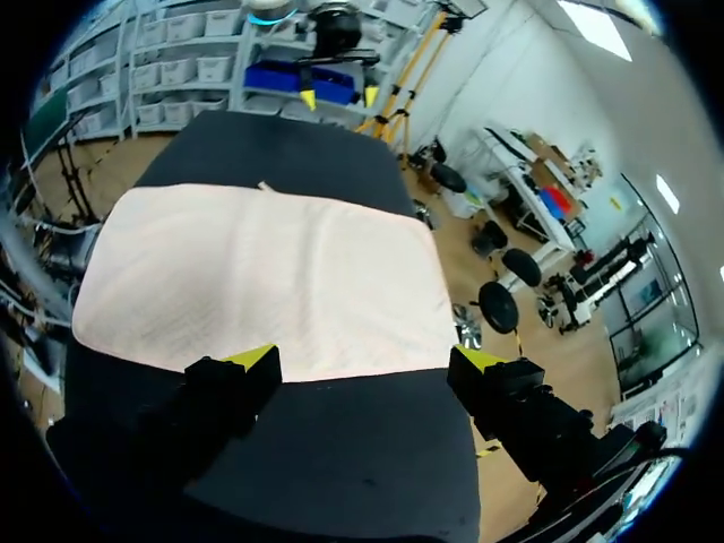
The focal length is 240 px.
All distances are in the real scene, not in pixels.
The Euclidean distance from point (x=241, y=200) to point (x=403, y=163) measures 1.99 m.
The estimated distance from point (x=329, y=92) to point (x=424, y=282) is 1.64 m.
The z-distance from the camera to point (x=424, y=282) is 0.45 m.
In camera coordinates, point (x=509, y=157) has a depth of 1.58 m.
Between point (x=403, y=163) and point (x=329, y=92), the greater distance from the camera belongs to point (x=403, y=163).
